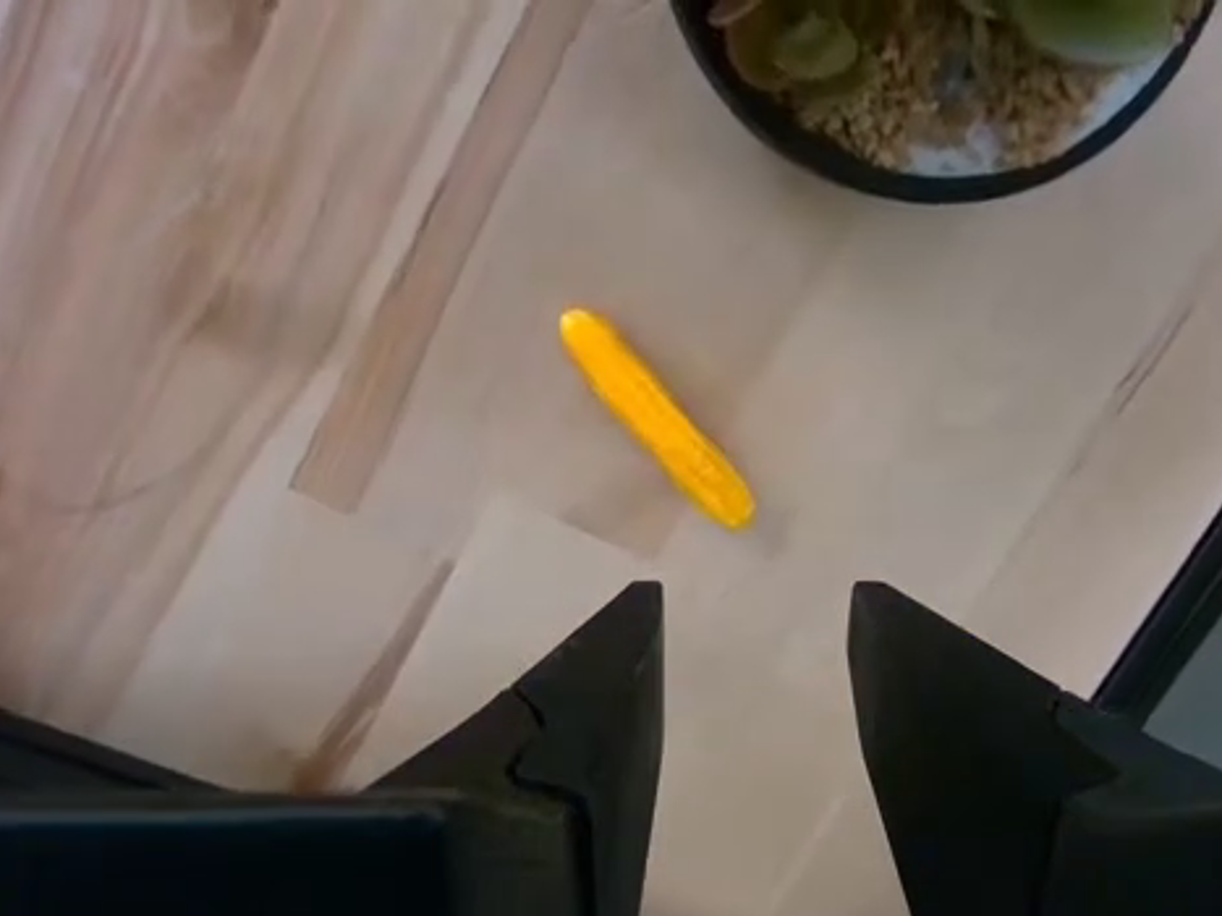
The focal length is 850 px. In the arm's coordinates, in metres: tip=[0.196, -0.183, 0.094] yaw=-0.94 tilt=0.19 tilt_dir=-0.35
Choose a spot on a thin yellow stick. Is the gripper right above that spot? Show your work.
Thin yellow stick: at (660, 420)
Where the gripper would land: (672, 461)
Offset right in the picture ≈ -0.003 m
Offset up in the picture ≈ 0.010 m
Picture right, in the arm's axes = (cos(yaw), sin(yaw)) = (cos(-0.94), sin(-0.94)) = (0.590, -0.808)
Picture up, in the arm's axes = (-sin(yaw), cos(yaw)) = (0.808, 0.590)
Move = offset right * picture right + offset up * picture up = -0.003 * (0.590, -0.808) + 0.010 * (0.808, 0.590) = (0.006, 0.008) m
New position = tip + move = (0.196, -0.183) + (0.006, 0.008) = (0.202, -0.175) m
Distance to move = sqrt(0.006^2 + 0.008^2) = 0.010 m
Lined up (within 0.02 m)? 0.010 < 0.02, so yes
